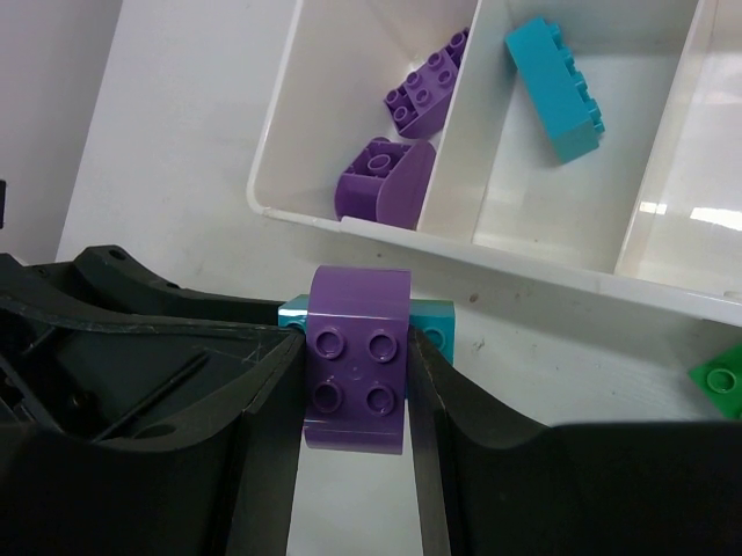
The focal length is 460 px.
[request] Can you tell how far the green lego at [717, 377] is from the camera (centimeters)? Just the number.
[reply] 18.0
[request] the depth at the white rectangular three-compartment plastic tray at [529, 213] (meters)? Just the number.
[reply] 0.244
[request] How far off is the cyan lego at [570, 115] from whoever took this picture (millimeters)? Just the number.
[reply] 205
